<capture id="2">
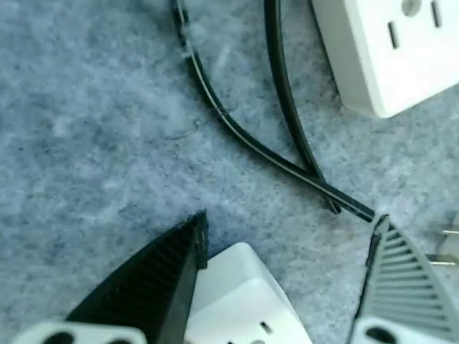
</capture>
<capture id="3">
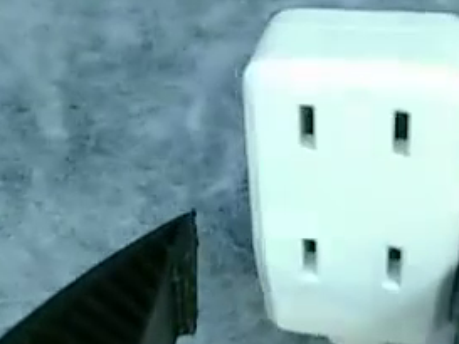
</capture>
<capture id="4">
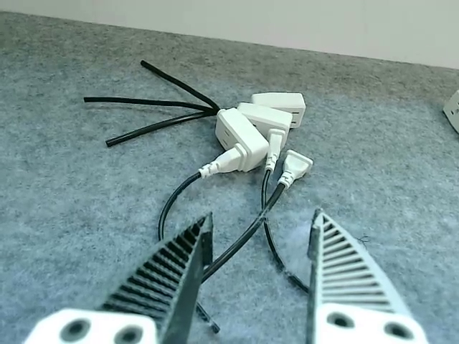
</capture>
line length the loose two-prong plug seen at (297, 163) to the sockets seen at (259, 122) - 4.5 centimetres
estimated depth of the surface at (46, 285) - 17.8 centimetres
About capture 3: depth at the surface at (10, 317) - 14.1 centimetres
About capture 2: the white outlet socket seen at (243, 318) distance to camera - 10.0 centimetres
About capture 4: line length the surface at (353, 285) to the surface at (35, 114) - 27.7 centimetres
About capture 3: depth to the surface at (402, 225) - 10.3 centimetres
